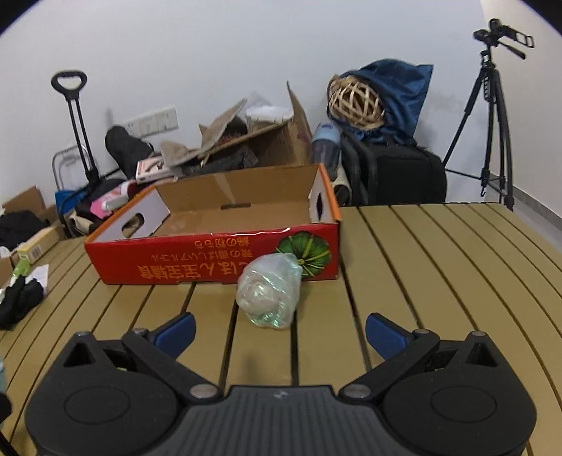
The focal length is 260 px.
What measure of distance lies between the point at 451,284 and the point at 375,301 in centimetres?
9.9

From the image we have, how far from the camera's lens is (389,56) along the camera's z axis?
72.5cm

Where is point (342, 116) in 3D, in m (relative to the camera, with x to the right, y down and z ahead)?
(0.196, -0.441, 0.745)

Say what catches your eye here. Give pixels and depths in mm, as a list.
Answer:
- red box (211,253): 268 mm
- plastic wad (269,293): 218 mm

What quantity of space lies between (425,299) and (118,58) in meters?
1.279

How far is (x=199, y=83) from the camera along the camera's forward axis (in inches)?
31.48

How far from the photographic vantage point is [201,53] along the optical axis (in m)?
0.729

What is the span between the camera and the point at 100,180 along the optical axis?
721mm

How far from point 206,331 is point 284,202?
299 millimetres

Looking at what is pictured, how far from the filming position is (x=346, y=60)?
29.53 inches

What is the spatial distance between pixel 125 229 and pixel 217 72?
2.463 feet

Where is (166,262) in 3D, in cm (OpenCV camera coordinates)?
(-13.4, 1.1, 28.1)

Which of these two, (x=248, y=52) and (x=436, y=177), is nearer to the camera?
(x=436, y=177)

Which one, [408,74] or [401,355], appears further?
[408,74]

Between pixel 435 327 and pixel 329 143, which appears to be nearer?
pixel 435 327

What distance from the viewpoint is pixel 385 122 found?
0.704 meters

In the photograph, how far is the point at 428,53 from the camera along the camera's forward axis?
69.3 cm

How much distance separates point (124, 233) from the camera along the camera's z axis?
1.227ft
